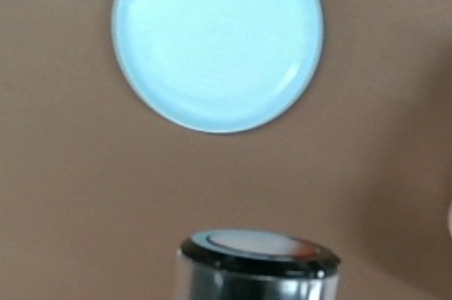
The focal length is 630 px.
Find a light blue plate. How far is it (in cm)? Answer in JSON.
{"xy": [215, 2], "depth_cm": 57.1}
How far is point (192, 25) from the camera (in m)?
0.574
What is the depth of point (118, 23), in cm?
55.7
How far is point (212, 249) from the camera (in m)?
0.138
